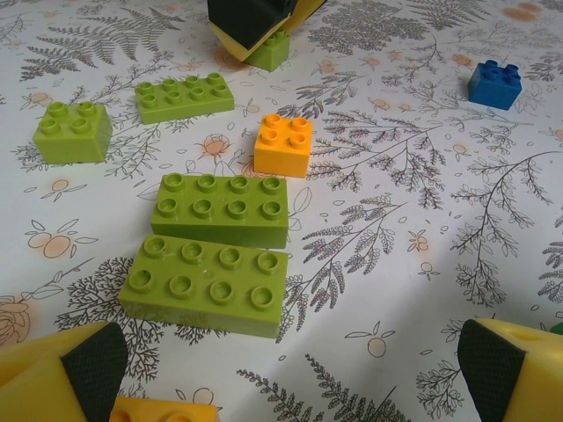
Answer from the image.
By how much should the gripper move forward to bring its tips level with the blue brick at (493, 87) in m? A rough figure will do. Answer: 0.21 meters
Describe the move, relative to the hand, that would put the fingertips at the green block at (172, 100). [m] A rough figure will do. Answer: Left by 0.08 meters, up by 0.04 meters, forward by 0.17 meters
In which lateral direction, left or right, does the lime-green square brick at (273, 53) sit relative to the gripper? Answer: Left
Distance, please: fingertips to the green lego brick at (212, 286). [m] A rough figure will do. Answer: 0.05 meters
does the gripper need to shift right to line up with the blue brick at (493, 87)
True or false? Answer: True
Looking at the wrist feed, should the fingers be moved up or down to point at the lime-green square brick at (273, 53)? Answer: Up
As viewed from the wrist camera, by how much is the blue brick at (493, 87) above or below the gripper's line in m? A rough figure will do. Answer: Up by 0.04 meters
